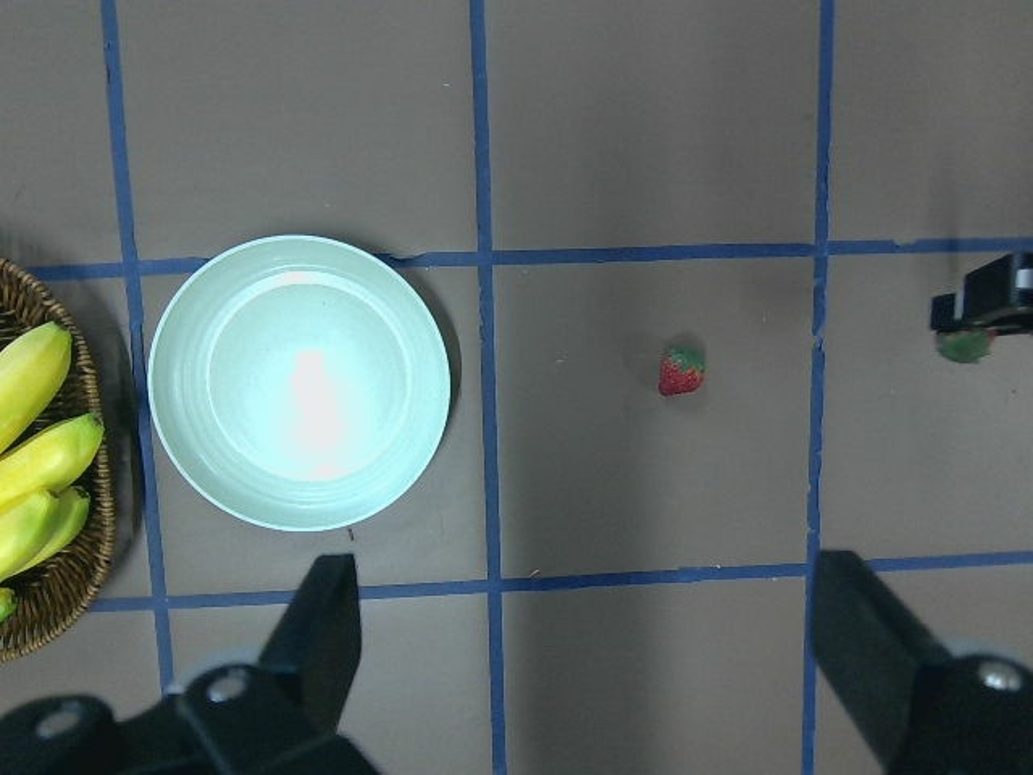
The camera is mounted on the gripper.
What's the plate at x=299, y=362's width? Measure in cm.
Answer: 19.4 cm
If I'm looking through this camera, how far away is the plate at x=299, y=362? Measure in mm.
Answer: 514 mm
